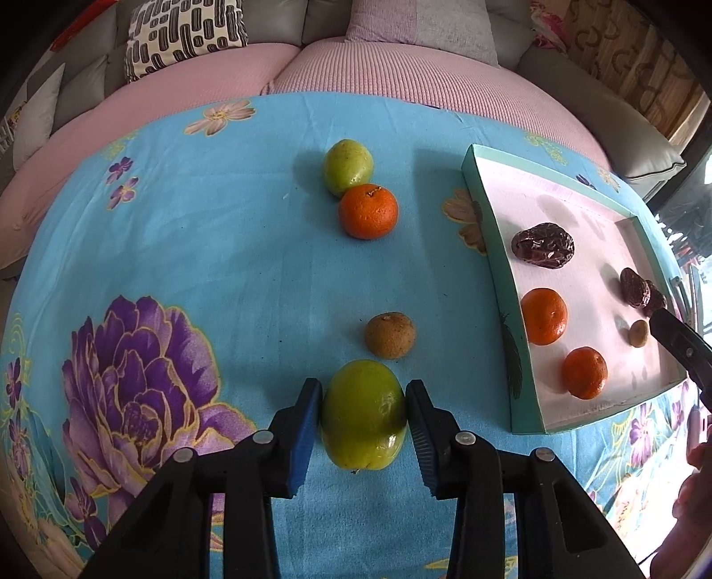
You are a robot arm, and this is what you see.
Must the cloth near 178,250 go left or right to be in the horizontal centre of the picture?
right
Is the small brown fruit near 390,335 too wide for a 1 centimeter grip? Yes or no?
yes
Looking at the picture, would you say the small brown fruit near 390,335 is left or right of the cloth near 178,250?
right
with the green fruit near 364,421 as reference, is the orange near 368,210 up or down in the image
up
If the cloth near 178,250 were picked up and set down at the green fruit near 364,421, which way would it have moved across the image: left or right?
right
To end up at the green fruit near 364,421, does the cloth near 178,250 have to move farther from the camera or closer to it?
closer
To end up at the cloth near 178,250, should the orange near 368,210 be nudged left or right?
left
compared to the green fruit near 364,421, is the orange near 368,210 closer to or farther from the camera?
farther
